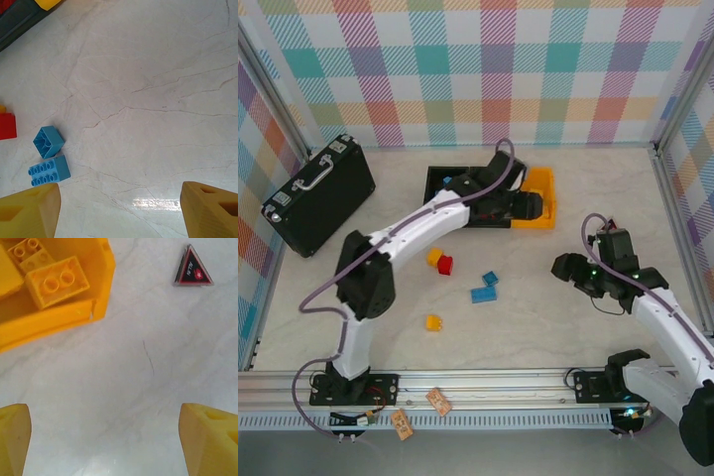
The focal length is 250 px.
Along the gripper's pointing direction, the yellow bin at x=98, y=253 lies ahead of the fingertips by 0.151 m.
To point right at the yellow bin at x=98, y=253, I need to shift 0.004 m left and 0.030 m up.
